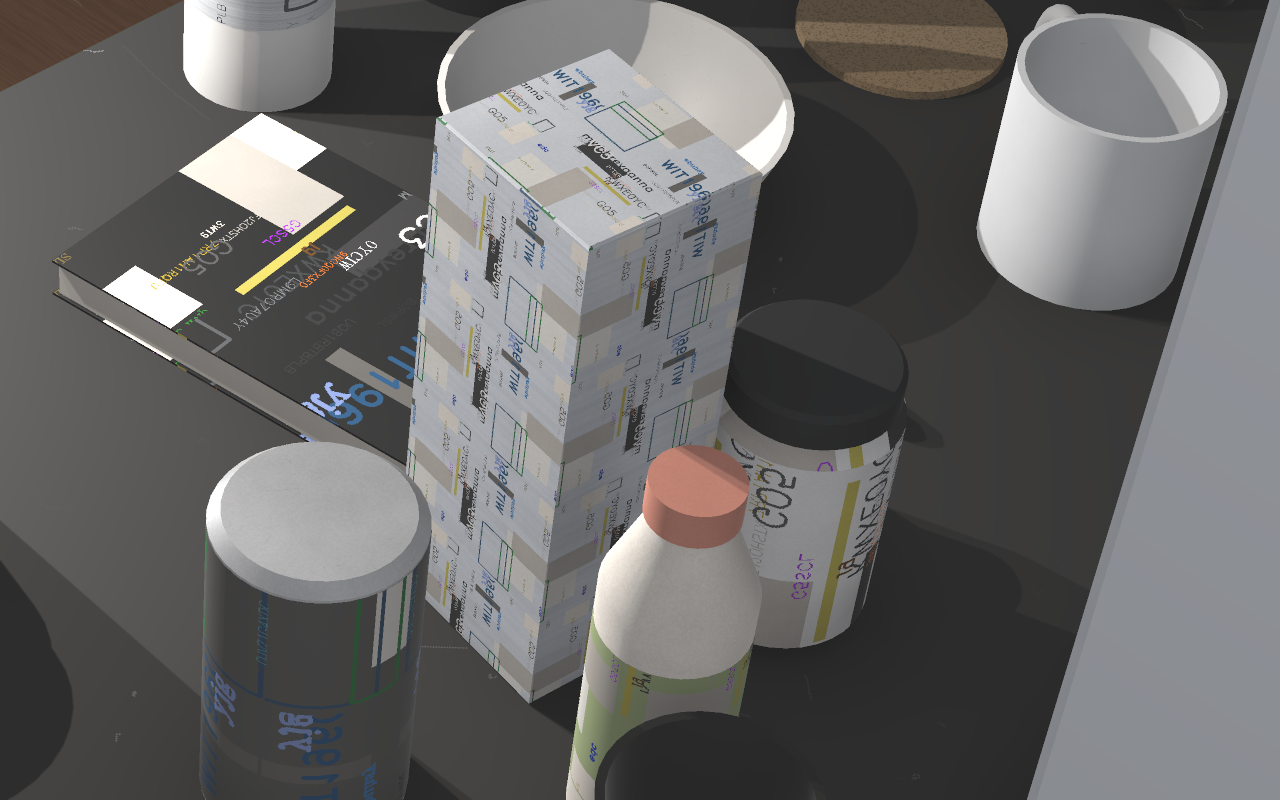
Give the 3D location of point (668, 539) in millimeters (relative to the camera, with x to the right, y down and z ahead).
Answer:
(8, 40, 900)

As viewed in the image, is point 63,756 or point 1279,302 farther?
point 63,756

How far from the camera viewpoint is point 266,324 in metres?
1.123

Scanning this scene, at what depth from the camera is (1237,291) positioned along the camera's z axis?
2.593 feet

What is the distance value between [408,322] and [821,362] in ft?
0.640

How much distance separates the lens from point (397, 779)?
0.966 meters

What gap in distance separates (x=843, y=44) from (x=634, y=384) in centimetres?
40.0

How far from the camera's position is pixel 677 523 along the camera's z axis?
0.894 meters

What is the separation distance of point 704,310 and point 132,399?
0.845 ft

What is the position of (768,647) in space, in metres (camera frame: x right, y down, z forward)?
(0.044, 0.084, 1.055)

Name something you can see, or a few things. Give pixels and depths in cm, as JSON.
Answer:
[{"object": "can", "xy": [312, 626], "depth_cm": 89.3}, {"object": "bottle", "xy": [669, 608], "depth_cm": 90.9}]

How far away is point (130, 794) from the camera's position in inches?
38.48

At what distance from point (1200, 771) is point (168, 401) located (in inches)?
16.17

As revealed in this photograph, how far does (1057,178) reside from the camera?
1.173 metres

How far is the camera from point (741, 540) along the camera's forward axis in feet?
3.007

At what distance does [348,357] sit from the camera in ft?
3.656

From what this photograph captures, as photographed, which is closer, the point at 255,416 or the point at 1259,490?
the point at 1259,490
